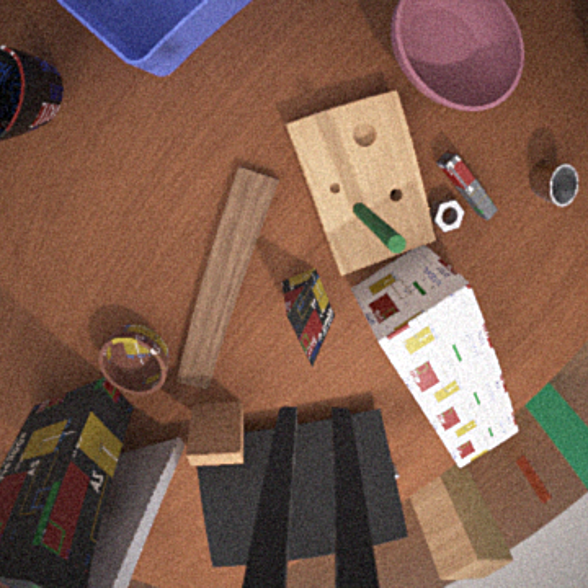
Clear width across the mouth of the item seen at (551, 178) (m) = 0.028
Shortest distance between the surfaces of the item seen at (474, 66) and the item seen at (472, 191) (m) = 0.030
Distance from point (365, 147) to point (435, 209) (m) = 0.066
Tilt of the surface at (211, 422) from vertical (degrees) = 0
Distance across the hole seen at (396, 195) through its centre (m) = 0.008
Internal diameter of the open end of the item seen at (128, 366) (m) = 0.045
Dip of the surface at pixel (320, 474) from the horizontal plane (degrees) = 55
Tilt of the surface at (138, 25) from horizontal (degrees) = 0
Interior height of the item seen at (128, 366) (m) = 0.015
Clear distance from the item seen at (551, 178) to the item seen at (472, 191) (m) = 0.042
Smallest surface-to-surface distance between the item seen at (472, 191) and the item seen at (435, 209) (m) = 0.009
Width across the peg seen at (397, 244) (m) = 0.009
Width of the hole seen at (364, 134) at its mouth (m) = 0.014
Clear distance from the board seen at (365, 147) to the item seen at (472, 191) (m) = 0.018
